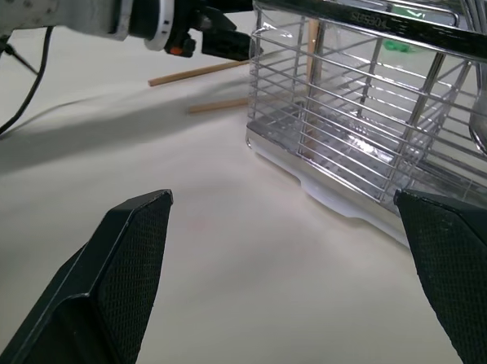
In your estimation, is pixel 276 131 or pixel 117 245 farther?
pixel 276 131

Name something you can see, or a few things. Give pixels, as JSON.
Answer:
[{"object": "basket", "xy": [368, 92]}]

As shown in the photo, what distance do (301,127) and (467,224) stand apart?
196mm

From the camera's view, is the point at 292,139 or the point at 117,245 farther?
the point at 292,139

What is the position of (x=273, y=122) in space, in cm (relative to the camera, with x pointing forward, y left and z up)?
(28.0, -2.6, 5.2)

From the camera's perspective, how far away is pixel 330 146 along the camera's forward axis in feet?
0.809

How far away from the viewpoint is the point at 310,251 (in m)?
0.239

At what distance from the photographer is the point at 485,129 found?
0.175m

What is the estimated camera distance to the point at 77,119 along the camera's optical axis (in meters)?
0.352

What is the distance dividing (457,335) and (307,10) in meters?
0.185

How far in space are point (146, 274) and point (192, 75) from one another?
407 mm

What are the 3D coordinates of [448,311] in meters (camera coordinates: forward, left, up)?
(0.076, -0.048, -0.031)

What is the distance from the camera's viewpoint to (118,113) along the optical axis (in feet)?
1.205

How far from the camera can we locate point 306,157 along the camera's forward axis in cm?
26.6

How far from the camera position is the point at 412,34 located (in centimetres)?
15.8

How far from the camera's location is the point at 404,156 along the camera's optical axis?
0.681ft

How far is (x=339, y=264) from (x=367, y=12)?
16.1cm

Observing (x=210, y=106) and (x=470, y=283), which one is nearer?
(x=470, y=283)
